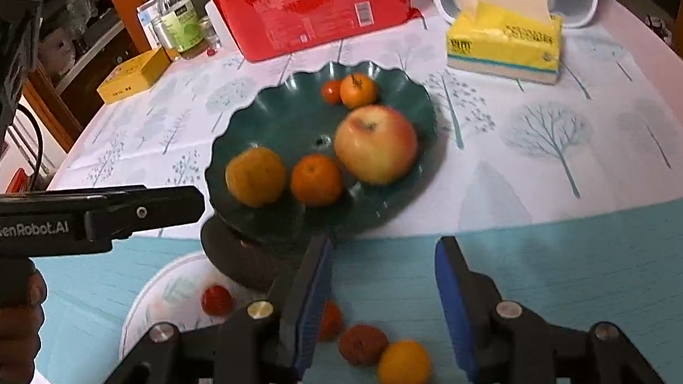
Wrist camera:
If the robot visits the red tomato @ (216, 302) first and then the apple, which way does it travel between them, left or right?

Right.

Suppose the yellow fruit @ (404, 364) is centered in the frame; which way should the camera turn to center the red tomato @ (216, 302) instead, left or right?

Left.

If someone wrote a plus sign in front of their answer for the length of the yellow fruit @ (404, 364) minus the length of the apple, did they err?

Yes.

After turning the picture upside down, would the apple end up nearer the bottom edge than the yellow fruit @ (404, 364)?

Yes.

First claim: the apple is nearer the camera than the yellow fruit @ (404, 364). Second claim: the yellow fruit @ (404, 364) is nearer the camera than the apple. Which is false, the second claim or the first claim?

The first claim.

